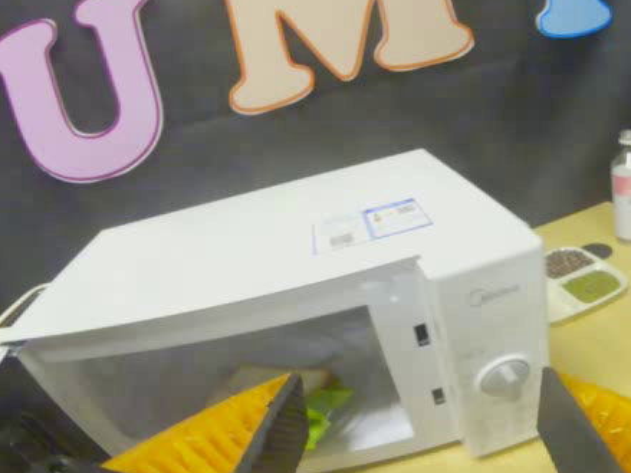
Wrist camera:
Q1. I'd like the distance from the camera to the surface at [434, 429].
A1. roughly 366 mm

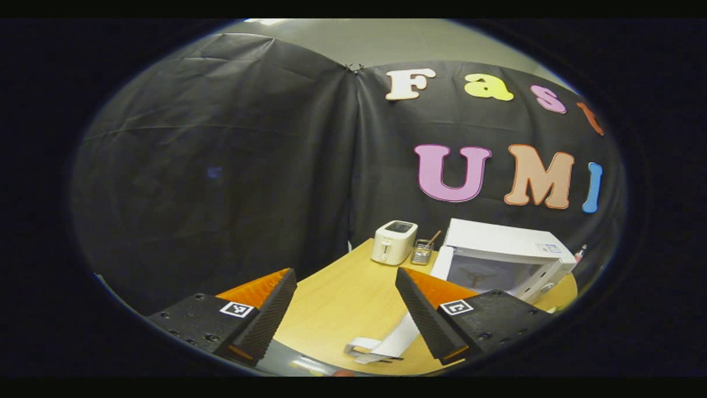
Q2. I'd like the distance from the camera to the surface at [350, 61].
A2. roughly 894 mm

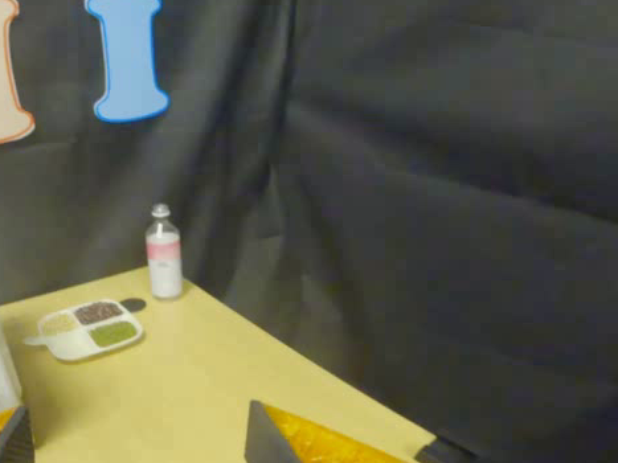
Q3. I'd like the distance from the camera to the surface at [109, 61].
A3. roughly 642 mm

